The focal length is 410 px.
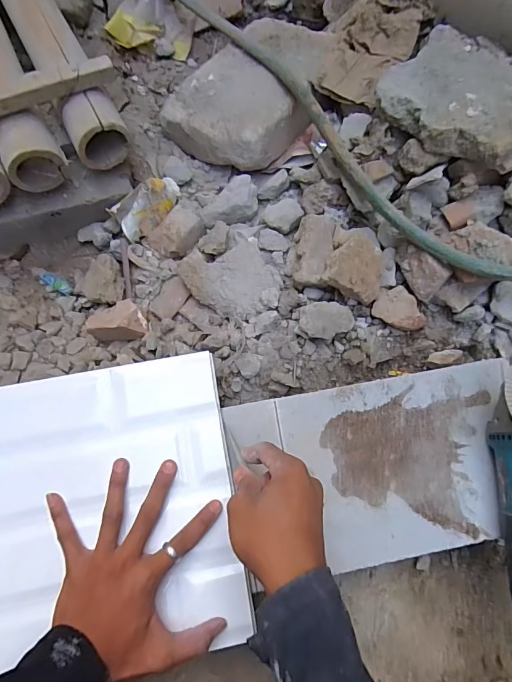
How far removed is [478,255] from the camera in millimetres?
514

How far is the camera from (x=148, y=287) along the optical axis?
0.612 metres

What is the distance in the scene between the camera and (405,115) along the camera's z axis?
52.9cm

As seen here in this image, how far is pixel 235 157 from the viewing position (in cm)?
62.5

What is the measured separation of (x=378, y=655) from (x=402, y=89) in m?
0.706

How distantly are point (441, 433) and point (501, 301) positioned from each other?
19.1 cm

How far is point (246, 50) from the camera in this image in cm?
67.0

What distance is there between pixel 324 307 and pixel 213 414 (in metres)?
0.196

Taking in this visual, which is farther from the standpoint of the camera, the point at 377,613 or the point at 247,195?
the point at 247,195

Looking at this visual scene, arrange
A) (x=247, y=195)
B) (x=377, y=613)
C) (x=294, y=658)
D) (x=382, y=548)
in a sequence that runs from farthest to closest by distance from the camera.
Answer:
(x=247, y=195) > (x=377, y=613) > (x=382, y=548) > (x=294, y=658)

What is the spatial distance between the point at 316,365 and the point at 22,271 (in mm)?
481

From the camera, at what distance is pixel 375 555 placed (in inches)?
17.42

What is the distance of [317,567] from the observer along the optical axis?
11.65 inches

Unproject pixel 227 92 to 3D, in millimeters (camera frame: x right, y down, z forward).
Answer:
(-44, -391, 637)

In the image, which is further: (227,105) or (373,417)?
(227,105)

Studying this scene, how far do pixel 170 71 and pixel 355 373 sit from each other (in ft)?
2.289

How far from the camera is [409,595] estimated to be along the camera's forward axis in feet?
1.685

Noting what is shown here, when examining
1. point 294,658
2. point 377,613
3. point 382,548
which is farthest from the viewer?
point 377,613

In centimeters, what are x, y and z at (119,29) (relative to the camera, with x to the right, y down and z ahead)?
(-26.6, -60.9, 79.2)

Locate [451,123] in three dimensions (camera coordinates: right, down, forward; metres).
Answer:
(0.238, -0.265, 0.495)

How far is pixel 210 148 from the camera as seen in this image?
2.068 ft

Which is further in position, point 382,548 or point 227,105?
point 227,105

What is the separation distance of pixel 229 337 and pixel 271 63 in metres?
0.435
